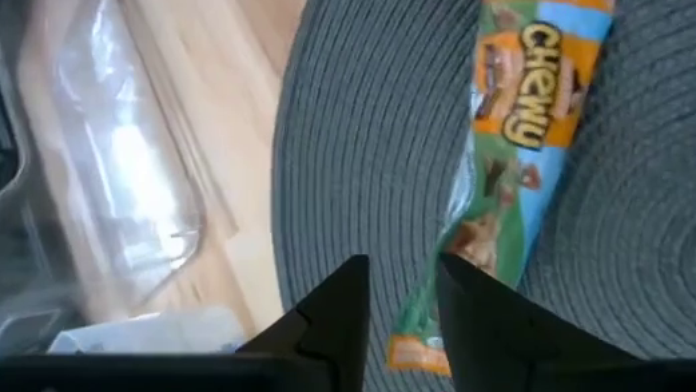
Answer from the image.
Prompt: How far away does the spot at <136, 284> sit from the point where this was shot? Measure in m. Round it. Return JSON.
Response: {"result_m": 0.34}

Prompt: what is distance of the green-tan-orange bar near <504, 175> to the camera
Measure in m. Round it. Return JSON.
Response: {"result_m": 0.13}

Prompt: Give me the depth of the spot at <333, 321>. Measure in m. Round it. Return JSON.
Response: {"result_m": 0.07}

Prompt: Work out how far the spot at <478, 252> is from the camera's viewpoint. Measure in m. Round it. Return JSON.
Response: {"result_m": 0.13}

